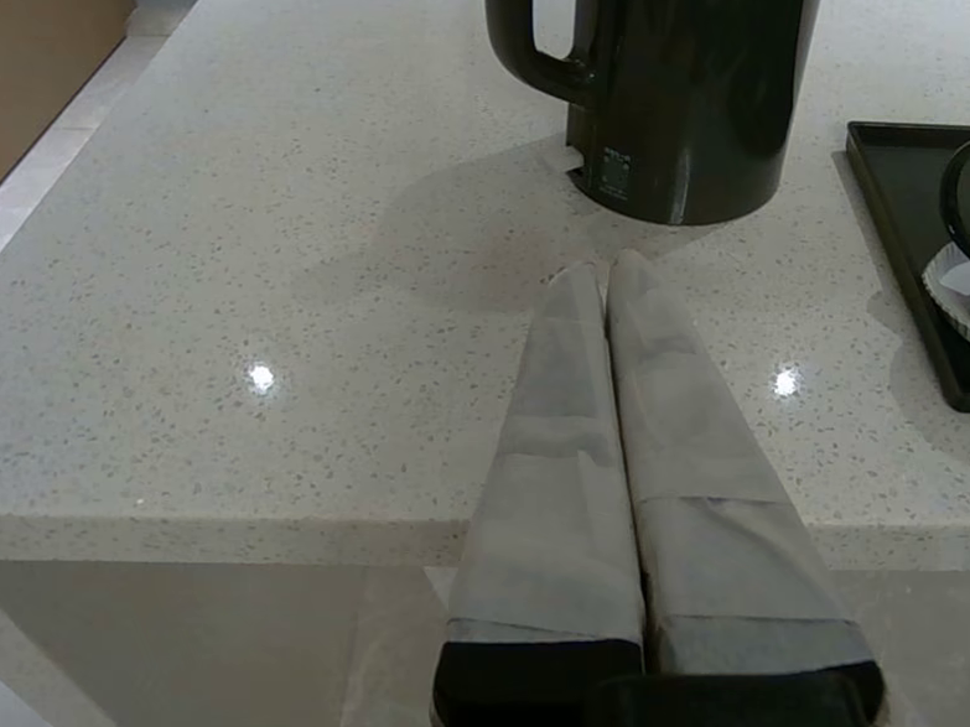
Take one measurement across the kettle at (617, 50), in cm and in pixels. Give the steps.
Actual size ≈ 16.8 cm
Edges: (494, 50), (807, 50)
Apparent size = 807 − 494 = 313 px
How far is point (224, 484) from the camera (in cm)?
34.8
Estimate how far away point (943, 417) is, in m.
0.378
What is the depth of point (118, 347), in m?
0.406
